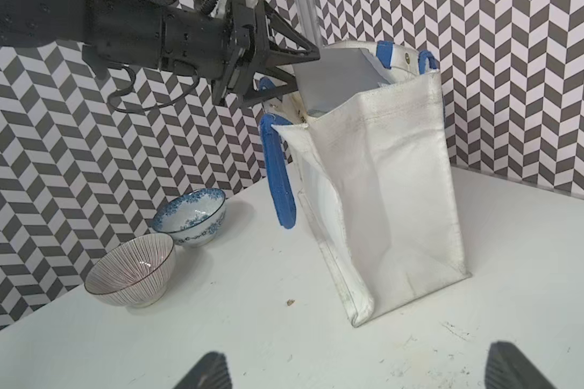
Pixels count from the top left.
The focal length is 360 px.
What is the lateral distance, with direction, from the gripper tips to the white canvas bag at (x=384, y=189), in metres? 0.047m to the right.
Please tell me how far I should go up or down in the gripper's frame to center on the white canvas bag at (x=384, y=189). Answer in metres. 0.096m down.
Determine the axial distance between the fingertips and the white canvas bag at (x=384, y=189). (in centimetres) 25.1cm.
